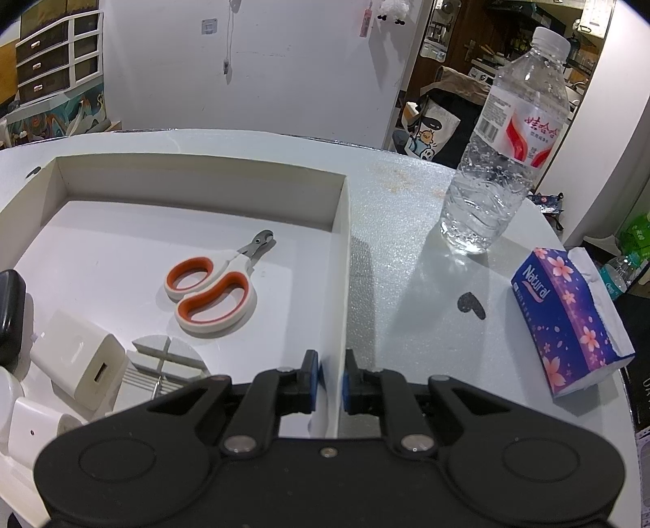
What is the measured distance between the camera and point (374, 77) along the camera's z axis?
819 millimetres

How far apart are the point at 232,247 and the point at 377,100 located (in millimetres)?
912

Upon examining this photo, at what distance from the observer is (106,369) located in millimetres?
131

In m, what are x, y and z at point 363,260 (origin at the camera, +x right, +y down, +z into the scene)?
(0.026, -0.017, 0.241)

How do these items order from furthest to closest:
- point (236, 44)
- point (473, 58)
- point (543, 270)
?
point (473, 58) → point (236, 44) → point (543, 270)

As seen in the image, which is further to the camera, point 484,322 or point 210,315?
point 484,322

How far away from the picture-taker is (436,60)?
7.376 ft

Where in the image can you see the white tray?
[340, 252]

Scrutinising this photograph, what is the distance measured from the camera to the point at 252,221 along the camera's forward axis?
0.245 meters

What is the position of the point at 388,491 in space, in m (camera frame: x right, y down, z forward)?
(0.010, 0.036, 0.042)

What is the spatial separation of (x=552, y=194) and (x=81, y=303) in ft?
6.156

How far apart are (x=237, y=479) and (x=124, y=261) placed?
0.215 metres

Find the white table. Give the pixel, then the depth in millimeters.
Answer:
(397, 210), 293 millimeters

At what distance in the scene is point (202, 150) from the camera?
0.315m

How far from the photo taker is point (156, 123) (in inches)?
35.59

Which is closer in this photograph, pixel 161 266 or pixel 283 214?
pixel 161 266

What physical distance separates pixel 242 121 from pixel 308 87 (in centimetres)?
26.7

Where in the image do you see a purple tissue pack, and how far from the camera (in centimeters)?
(568, 320), 17.2 centimeters

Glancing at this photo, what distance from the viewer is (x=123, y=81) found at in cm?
74.7

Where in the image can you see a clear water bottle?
(505,142)

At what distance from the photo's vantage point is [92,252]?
0.635 feet
